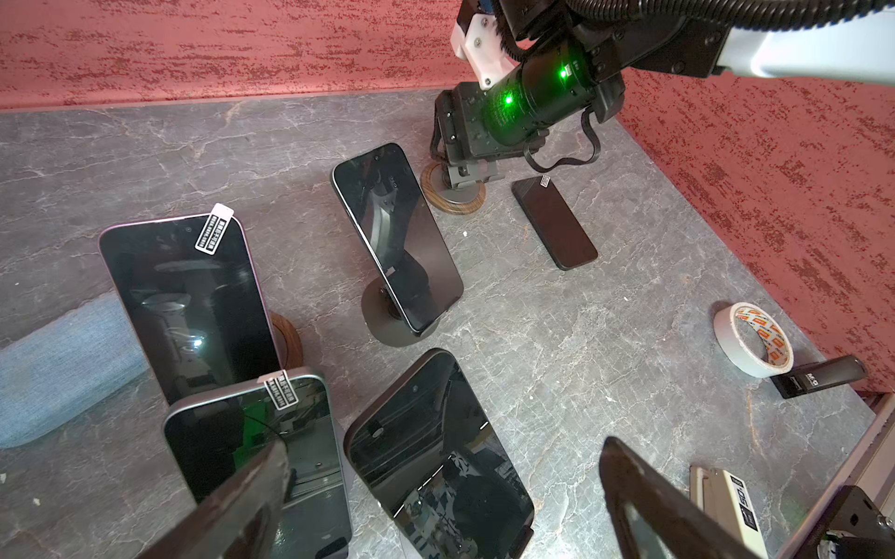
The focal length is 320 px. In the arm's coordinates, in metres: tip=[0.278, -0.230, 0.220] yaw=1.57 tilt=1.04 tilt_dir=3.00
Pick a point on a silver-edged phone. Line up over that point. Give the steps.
Silver-edged phone: at (257, 436)
Where the gripper would land: (406, 471)
Offset right in the image ≈ -0.075 m
Offset up in the image ≈ 0.015 m
Image right, in the arm's axes = (cos(yaw), sin(yaw)) = (cos(1.57), sin(1.57)) = (0.001, 1.000)
Image up, in the arm's axes = (-sin(yaw), cos(yaw)) = (-1.000, 0.001)
Move = offset right × image right + offset up × image up = -0.075 × (0.001, 1.000) + 0.015 × (-1.000, 0.001) = (-0.015, -0.075) m
New position = tip + move = (0.278, -0.230) + (-0.015, -0.075) = (0.263, -0.305) m
Distance to move = √((-0.015)² + (-0.075)²) = 0.076 m
Lined up before moving (within 0.02 m)? 0.076 ≥ 0.02, so no
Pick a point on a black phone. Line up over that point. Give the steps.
Black phone: at (437, 460)
Where the gripper would land: (406, 471)
Offset right in the image ≈ 0.018 m
Offset up in the image ≈ 0.006 m
Image right, in the arm's axes = (cos(yaw), sin(yaw)) = (cos(1.57), sin(1.57)) = (0.001, 1.000)
Image up, in the arm's axes = (-sin(yaw), cos(yaw)) = (-1.000, 0.001)
Move = offset right × image right + offset up × image up = 0.018 × (0.001, 1.000) + 0.006 × (-1.000, 0.001) = (-0.006, 0.018) m
New position = tip + move = (0.278, -0.230) + (-0.006, 0.018) = (0.272, -0.212) m
Distance to move = √((-0.006)² + 0.018²) = 0.019 m
Lined up before moving (within 0.02 m)? 0.019 < 0.02, so yes
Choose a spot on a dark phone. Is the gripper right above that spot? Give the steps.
Dark phone: at (397, 231)
Where the gripper would land: (406, 471)
Offset right in the image ≈ -0.012 m
Offset up in the image ≈ 0.167 m
Image right, in the arm's axes = (cos(yaw), sin(yaw)) = (cos(1.57), sin(1.57)) = (0.001, 1.000)
Image up, in the arm's axes = (-sin(yaw), cos(yaw)) = (-1.000, 0.001)
Move = offset right × image right + offset up × image up = -0.012 × (0.001, 1.000) + 0.167 × (-1.000, 0.001) = (-0.167, -0.012) m
New position = tip + move = (0.278, -0.230) + (-0.167, -0.012) = (0.111, -0.242) m
Distance to move = √((-0.167)² + (-0.012)²) = 0.167 m
Lined up (within 0.02 m)? 0.167 ≥ 0.02, so no
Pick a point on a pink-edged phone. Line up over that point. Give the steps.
Pink-edged phone: at (189, 310)
Where the gripper would land: (406, 471)
Offset right in the image ≈ -0.140 m
Offset up in the image ≈ 0.086 m
Image right, in the arm's axes = (cos(yaw), sin(yaw)) = (cos(1.57), sin(1.57)) = (0.001, 1.000)
Image up, in the arm's axes = (-sin(yaw), cos(yaw)) = (-1.000, 0.001)
Move = offset right × image right + offset up × image up = -0.140 × (0.001, 1.000) + 0.086 × (-1.000, 0.001) = (-0.086, -0.140) m
New position = tip + move = (0.278, -0.230) + (-0.086, -0.140) = (0.192, -0.370) m
Distance to move = √((-0.086)² + (-0.140)²) = 0.164 m
Lined up before moving (within 0.02 m)? 0.164 ≥ 0.02, so no
